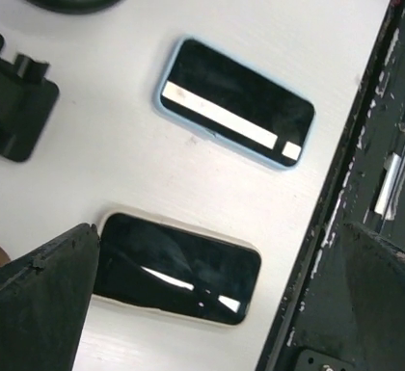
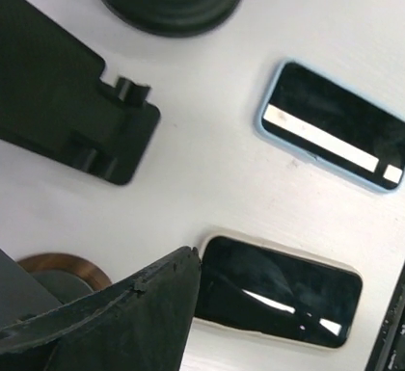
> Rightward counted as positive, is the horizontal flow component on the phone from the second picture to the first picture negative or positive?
negative
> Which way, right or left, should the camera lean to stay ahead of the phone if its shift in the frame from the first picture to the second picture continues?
right
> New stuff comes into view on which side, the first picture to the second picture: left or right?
left
